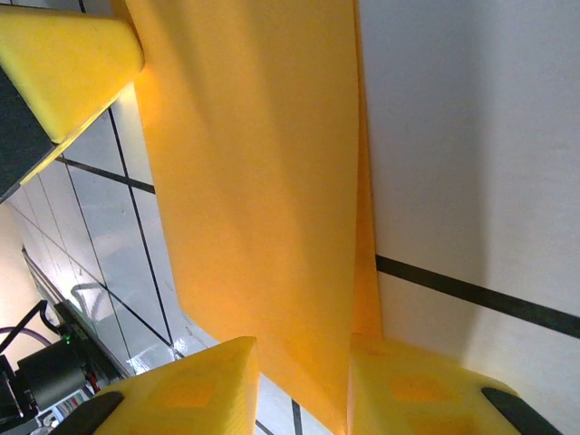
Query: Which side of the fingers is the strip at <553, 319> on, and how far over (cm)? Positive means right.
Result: +4.1
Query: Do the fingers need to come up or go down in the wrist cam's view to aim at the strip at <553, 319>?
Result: up
